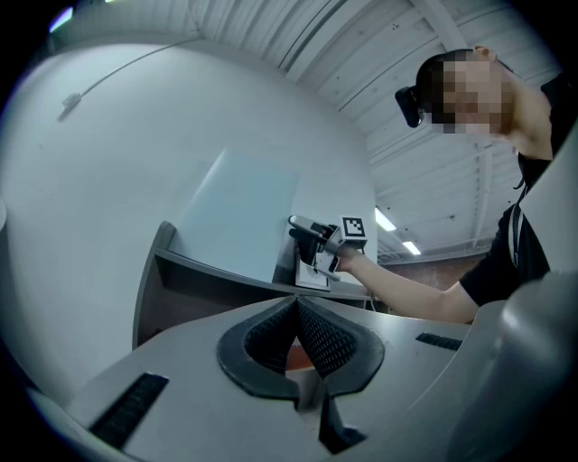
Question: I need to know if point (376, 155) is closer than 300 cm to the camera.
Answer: Yep.

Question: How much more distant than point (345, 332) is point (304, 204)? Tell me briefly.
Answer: 50.4 cm more distance.

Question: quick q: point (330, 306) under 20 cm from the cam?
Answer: Yep.

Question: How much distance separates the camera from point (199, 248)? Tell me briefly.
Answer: The depth is 25.6 cm.

